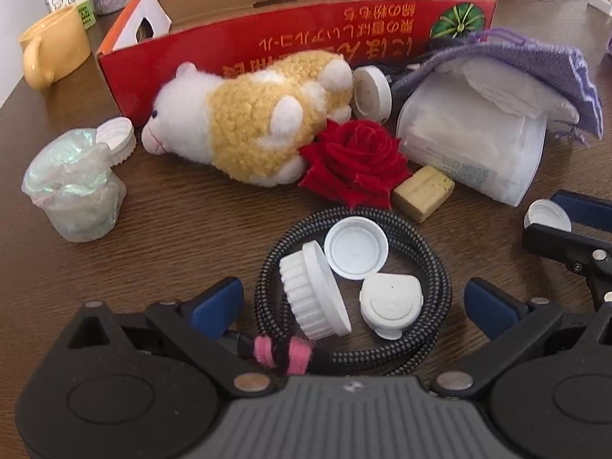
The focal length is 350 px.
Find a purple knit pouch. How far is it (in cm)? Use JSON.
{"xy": [533, 62], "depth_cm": 15.1}
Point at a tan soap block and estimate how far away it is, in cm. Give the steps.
Pixel: (422, 187)
Edges: (408, 178), (438, 208)
Size in pixels = sqrt((438 - 408)^2 + (208 - 178)^2) = 42 px
True size ≈ 2.3 cm
Depth = focal length * true size / size in pixels = 350 * 2.3 / 42 = 19.2 cm
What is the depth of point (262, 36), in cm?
21.8
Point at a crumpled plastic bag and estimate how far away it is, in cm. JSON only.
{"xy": [74, 187], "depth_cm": 14.1}
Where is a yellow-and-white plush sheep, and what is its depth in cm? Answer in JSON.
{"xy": [255, 113], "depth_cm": 15.8}
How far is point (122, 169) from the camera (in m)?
0.206
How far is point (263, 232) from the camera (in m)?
0.180
